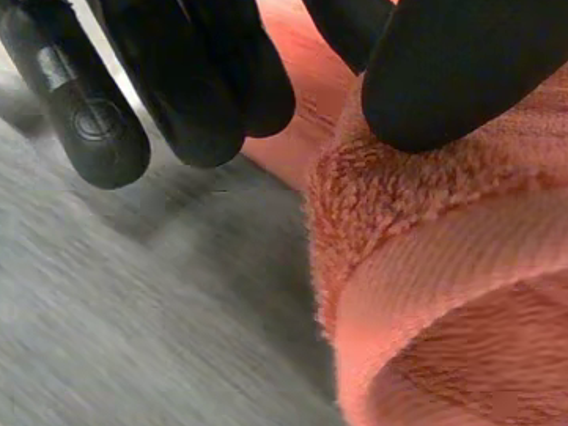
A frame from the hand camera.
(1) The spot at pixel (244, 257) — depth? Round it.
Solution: 17 centimeters
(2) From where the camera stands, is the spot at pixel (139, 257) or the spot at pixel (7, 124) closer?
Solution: the spot at pixel (139, 257)
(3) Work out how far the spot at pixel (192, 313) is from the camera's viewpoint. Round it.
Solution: 15 centimeters
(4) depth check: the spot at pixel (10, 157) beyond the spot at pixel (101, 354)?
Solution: yep
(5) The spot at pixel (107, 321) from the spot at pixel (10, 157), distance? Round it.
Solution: 6 centimeters
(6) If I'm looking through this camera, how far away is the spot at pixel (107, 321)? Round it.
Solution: 16 centimeters
